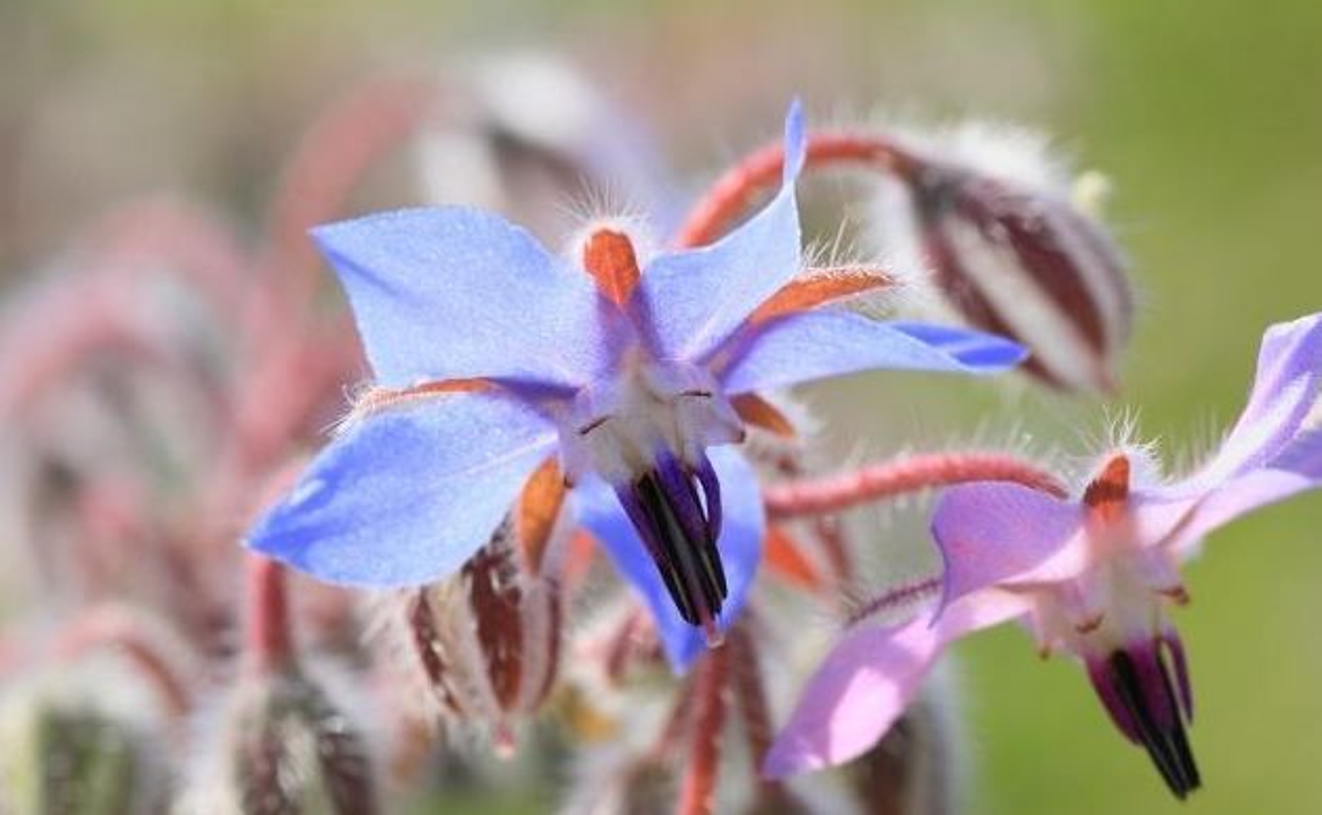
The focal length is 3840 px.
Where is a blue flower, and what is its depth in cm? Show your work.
Location: (577, 401)
Opposite edges: (262, 521), (1013, 344)
Size in pixels = sqrt((1013 - 262)^2 + (521 - 344)^2) = 772 px
Actual size ≈ 2.4 cm
Depth = focal length * actual size / size in pixels = 3840 * 2.4 / 772 = 11.9 cm
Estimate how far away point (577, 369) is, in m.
0.120
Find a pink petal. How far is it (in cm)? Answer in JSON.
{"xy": [872, 685], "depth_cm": 12.2}
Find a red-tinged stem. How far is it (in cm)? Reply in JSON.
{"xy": [902, 481], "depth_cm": 12.7}
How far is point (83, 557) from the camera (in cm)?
16.2
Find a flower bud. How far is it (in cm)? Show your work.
Location: (1015, 262)
Opposite edges: (908, 167), (1118, 352)
Size in pixels = sqrt((1118 - 908)^2 + (352 - 167)^2) = 280 px
Actual size ≈ 1.0 cm
Depth = focal length * actual size / size in pixels = 3840 * 1.0 / 280 = 13.7 cm
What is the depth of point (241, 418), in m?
0.164
